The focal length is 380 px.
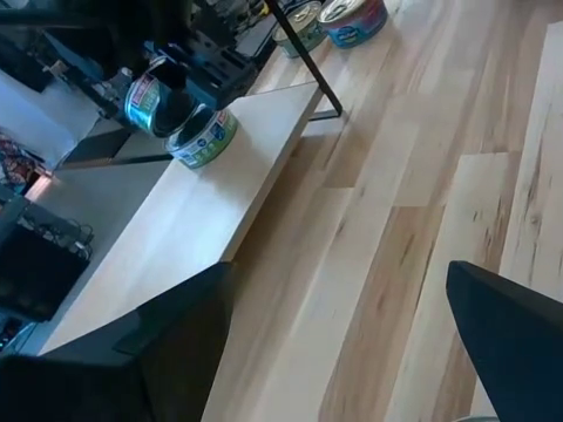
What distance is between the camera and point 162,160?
3.09 m

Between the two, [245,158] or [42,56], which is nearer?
[245,158]

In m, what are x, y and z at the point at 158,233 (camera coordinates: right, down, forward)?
(-0.127, 0.024, 0.407)

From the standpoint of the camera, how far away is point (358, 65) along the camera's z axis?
457mm

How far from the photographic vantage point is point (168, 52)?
30.0 cm

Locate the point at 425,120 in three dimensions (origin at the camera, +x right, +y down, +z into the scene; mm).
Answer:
(129, -82, 332)

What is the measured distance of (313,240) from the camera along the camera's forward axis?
0.33 metres

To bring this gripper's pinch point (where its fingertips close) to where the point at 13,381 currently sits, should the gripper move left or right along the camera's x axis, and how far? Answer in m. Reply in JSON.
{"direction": "left", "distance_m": 0.045}

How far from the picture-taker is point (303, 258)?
0.32 m

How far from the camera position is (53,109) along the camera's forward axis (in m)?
4.11

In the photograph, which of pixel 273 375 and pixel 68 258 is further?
pixel 68 258

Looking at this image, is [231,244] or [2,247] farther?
[2,247]

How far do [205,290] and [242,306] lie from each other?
0.26 m

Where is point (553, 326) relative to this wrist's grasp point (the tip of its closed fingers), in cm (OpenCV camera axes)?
(3.0, 0.0, -4.5)

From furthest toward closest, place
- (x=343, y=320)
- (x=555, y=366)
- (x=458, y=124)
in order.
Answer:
(x=458, y=124), (x=343, y=320), (x=555, y=366)

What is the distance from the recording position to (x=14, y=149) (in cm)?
416.1

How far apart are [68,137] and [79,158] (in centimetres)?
26.6

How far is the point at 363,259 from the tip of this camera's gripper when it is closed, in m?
0.18

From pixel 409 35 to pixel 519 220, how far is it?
288 millimetres

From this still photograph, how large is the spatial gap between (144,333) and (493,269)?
218mm

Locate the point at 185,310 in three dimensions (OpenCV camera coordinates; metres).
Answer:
(-0.019, 0.019, 0.076)

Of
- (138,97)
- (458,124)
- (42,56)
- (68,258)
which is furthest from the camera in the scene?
(42,56)

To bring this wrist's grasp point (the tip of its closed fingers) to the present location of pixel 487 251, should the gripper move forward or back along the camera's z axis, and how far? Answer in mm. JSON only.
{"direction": "forward", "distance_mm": 122}

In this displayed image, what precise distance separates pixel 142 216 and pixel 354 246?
0.882 ft

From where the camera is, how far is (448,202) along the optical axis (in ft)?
0.88

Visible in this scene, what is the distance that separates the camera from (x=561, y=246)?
0.20m

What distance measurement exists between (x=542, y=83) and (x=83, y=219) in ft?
11.66
